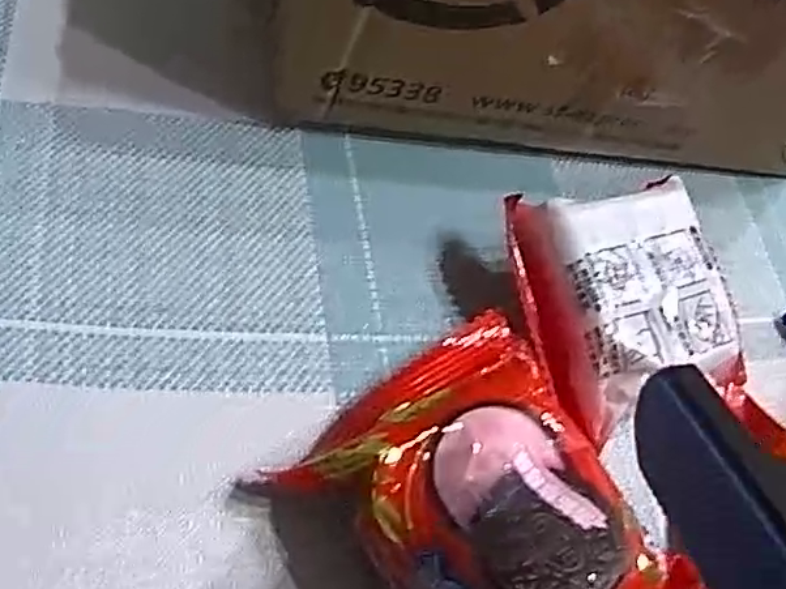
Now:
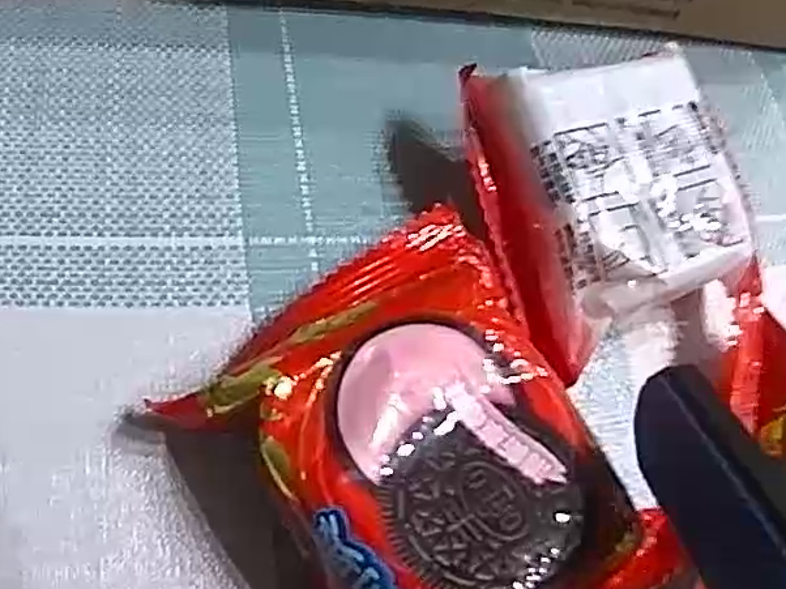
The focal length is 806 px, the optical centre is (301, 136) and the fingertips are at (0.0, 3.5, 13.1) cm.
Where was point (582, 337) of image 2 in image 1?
[605, 418]
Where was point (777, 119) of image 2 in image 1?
[755, 236]
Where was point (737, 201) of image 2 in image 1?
[726, 308]
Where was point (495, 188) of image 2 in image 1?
[534, 297]
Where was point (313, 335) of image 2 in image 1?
[405, 416]
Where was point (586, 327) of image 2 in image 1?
[608, 410]
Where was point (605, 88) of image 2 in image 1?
[624, 215]
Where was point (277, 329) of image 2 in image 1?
[363, 411]
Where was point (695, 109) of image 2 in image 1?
[694, 232]
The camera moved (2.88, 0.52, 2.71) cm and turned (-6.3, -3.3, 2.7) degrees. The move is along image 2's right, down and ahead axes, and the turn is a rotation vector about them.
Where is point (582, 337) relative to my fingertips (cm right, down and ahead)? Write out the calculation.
Match in image 1: (605, 418)
Lens distortion: too large to triangulate
Depth ~ 14.0 cm
Right of the camera ~ 5.2 cm
Down from the camera ~ 3.7 cm
Offset = (right, down, depth) - fingertips = (5.2, 3.7, 14.0) - (0.0, 3.5, 13.1) = (5.2, 0.2, 0.9) cm
Between the fingers? no
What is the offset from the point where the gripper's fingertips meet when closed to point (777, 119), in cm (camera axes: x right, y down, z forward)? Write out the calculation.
Match in image 1: (755, 236)
Lens distortion: too large to triangulate
Depth ~ 20.5 cm
Right of the camera ~ 13.9 cm
Down from the camera ~ -0.5 cm
Offset = (right, down, depth) - fingertips = (13.9, -0.5, 20.5) - (0.0, 3.5, 13.1) = (13.9, -4.0, 7.4) cm
Between the fingers? no
